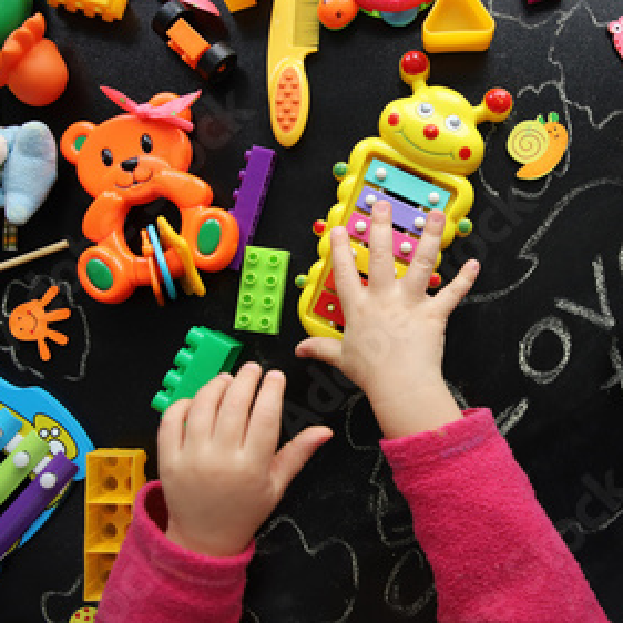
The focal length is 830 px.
Prompt: Give me the longest visible dimension of the teddy bear toy at <140, 180>.
Response: 11.6 centimetres

Prompt: Along its longest axis, how long is the green building block at <196, 364>?
Response: 5.8 centimetres

Prompt: Tell me how long the plastic toy brick at <109, 511> is, end to end.
Response: 8.4 centimetres

Prompt: So how far away from us is the yellow plastic comb toy at <293, 47> in this picture?
Response: 48.0 centimetres

Prompt: Depth of the plastic toy brick at <109, 511> from the viewer?
Response: 46.4 centimetres

